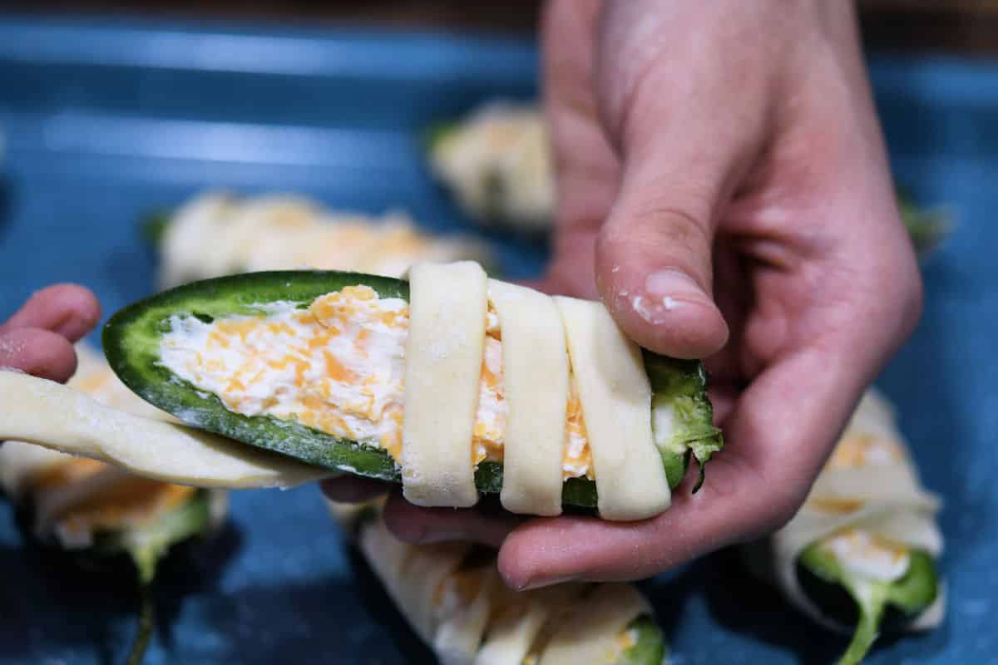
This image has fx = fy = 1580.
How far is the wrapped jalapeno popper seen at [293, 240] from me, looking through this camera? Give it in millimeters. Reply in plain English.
From the viewpoint of this photo, the wrapped jalapeno popper seen at [293, 240] is 334 mm away.
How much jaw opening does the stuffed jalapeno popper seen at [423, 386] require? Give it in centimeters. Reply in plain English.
To fit around the stuffed jalapeno popper seen at [423, 386], the fingers should spread 3.1 cm.
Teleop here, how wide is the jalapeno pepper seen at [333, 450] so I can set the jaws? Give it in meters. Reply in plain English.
The span of the jalapeno pepper seen at [333, 450] from edge to edge is 0.027 m.
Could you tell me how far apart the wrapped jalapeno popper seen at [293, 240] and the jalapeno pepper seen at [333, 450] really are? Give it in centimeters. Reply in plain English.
The wrapped jalapeno popper seen at [293, 240] and the jalapeno pepper seen at [333, 450] are 12.7 cm apart.
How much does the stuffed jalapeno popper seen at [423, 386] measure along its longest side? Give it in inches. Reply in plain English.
Lengthwise, the stuffed jalapeno popper seen at [423, 386] comes in at around 3.3 in.
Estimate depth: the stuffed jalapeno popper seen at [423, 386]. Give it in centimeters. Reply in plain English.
Along the camera's viewing axis, the stuffed jalapeno popper seen at [423, 386] is 20.9 cm out.
